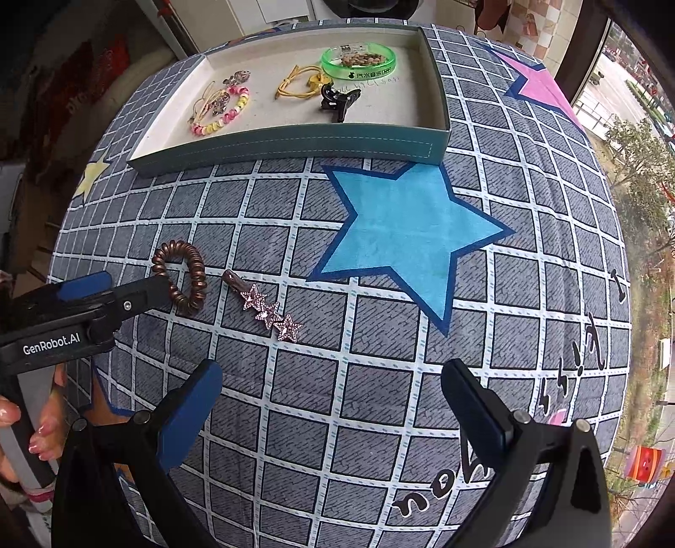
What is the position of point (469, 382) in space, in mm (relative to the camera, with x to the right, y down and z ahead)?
(51, 35, 82)

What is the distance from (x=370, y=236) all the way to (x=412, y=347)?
0.07 meters

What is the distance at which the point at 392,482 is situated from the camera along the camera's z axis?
122 millimetres

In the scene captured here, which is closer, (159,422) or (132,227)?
(159,422)

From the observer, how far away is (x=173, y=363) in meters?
0.16

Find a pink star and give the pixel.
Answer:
[539,84]

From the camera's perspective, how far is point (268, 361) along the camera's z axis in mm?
150

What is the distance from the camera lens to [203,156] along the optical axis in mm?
177

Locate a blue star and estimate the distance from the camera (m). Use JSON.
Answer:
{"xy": [404, 228], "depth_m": 0.154}

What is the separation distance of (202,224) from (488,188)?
0.21 metres

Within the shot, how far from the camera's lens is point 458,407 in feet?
0.28

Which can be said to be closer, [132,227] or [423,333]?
[423,333]

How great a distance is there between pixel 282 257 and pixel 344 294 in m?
0.05

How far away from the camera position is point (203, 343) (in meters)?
0.16

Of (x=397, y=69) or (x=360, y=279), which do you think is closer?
(x=360, y=279)

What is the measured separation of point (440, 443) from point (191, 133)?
0.34 metres

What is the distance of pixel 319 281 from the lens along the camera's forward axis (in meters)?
0.16

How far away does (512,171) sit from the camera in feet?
0.49

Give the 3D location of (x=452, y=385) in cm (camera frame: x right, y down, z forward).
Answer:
(4.9, 4.0, 9.1)
